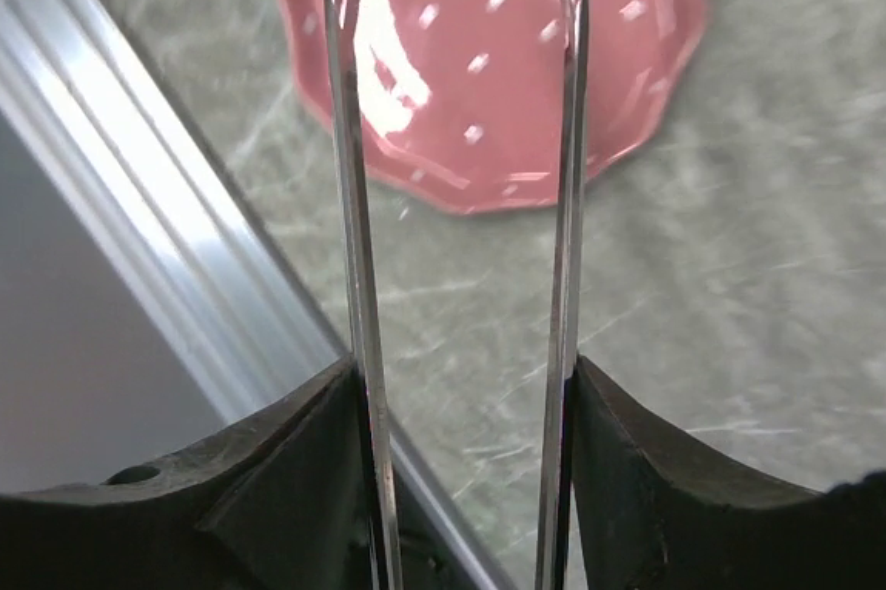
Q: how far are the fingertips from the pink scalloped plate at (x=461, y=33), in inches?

8.0 inches.

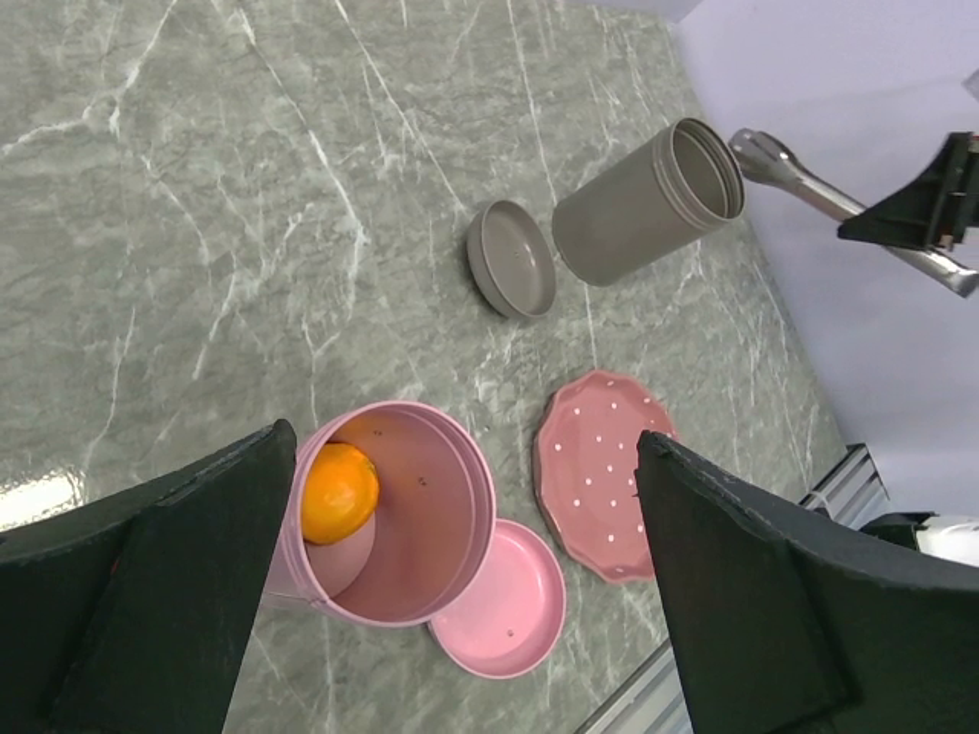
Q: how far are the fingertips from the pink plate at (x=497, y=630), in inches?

13.8 inches.

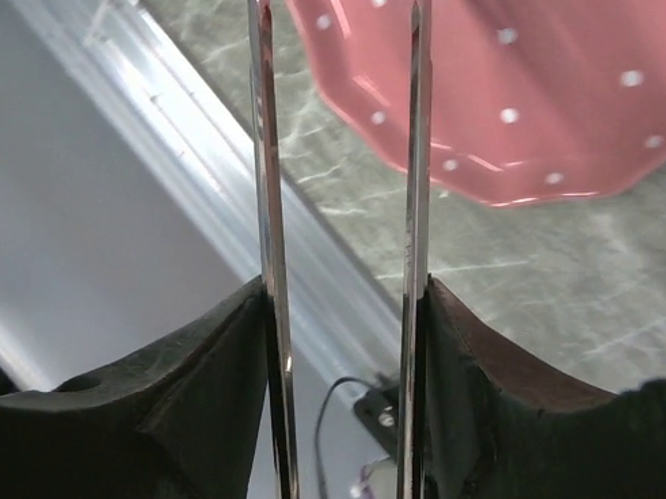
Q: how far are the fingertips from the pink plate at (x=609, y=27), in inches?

5.7 inches.

